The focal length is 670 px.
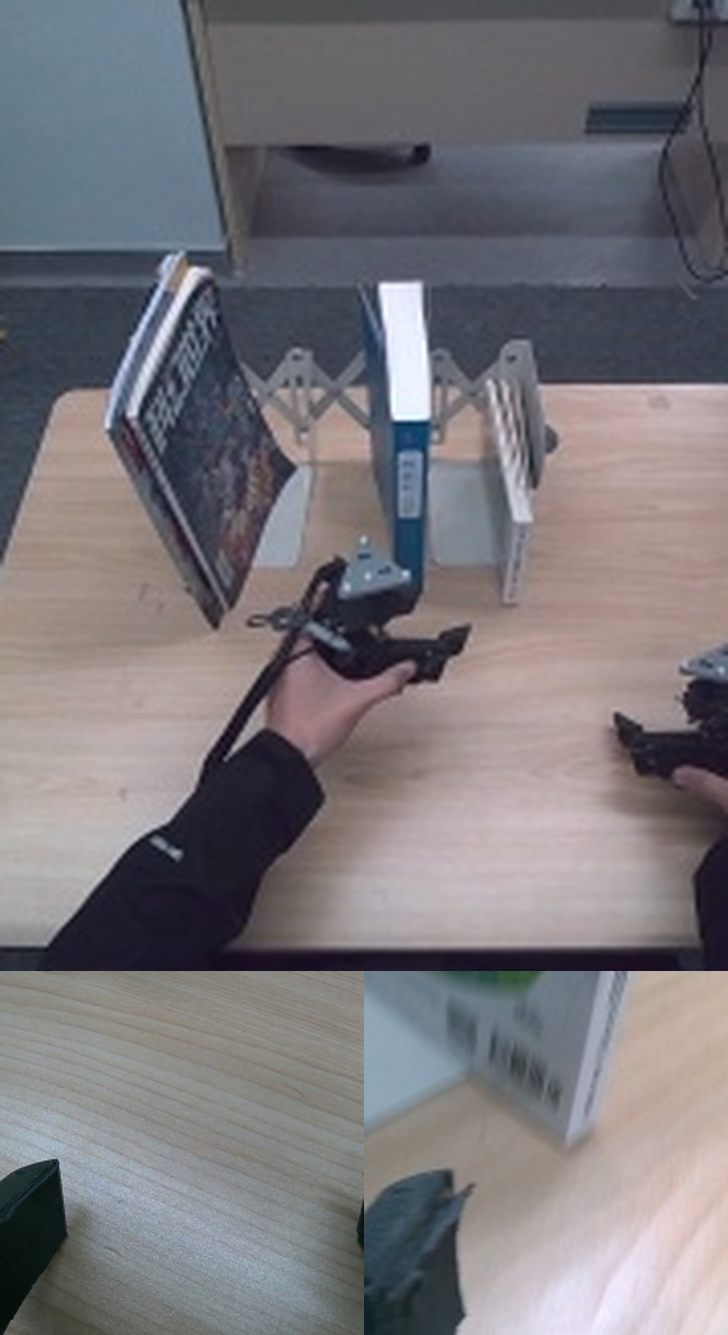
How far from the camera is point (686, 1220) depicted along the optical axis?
8.11 inches

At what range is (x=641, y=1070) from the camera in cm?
25.0

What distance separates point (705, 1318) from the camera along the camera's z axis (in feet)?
0.605

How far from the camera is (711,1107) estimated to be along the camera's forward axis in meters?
0.242

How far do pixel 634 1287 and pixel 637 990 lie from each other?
144mm

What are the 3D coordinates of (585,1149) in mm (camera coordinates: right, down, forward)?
(13, -1, 219)

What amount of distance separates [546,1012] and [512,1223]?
0.062 meters

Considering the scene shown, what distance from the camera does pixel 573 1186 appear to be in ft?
0.684

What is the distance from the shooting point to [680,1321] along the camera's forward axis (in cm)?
18.3

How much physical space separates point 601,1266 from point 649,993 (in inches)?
5.47

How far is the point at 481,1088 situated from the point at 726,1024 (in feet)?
0.366

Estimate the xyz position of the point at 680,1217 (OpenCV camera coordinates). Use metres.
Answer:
(0.042, 0.020, 0.206)

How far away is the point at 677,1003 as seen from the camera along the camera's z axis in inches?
11.08

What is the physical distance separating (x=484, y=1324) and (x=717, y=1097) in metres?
0.126

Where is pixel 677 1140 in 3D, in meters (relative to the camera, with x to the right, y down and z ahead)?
(0.045, -0.004, 0.228)

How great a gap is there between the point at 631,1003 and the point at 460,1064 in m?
0.084

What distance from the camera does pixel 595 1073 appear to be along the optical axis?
0.202m

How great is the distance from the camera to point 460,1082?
0.231 meters
